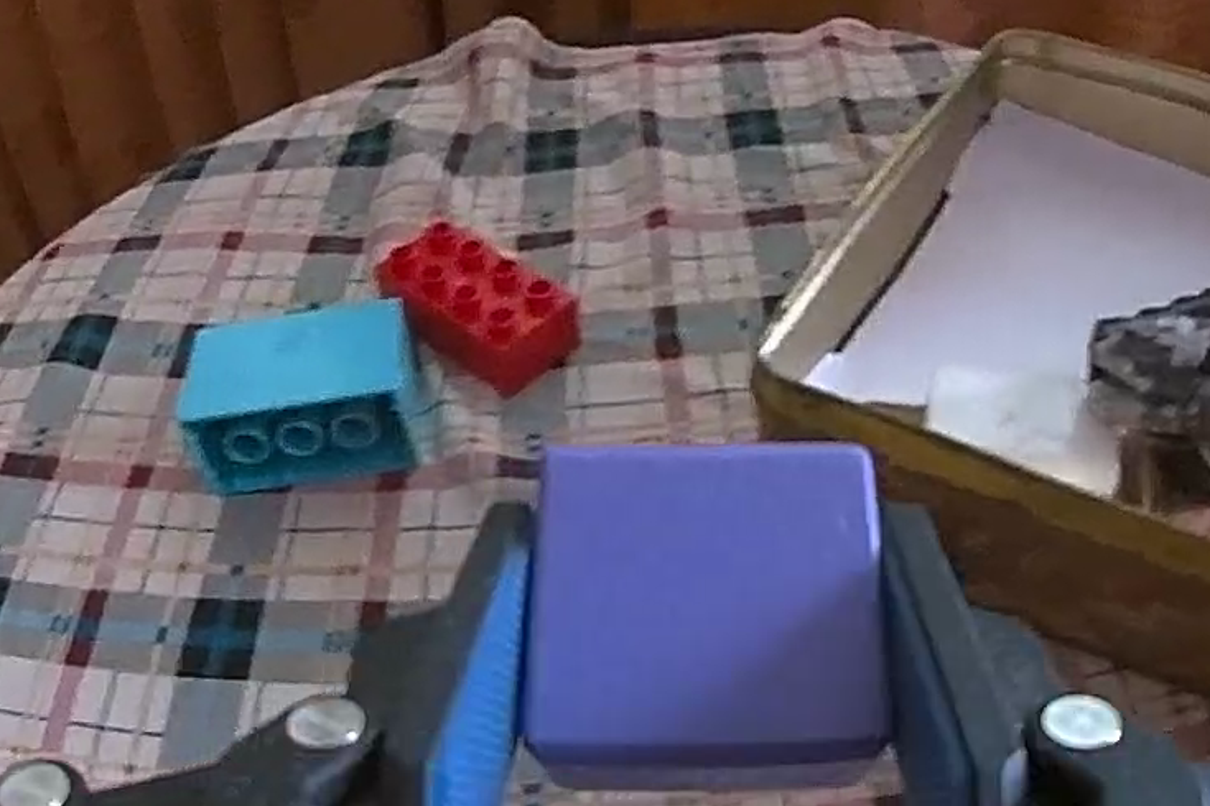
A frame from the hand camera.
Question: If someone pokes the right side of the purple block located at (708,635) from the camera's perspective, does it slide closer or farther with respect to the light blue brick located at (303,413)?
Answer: closer

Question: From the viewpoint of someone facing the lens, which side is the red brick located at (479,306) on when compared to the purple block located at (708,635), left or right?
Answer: right

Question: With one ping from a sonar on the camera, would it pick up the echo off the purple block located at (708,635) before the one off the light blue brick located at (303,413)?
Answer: yes

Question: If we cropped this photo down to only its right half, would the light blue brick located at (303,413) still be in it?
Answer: no

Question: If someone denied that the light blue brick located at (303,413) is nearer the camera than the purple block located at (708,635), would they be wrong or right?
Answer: right

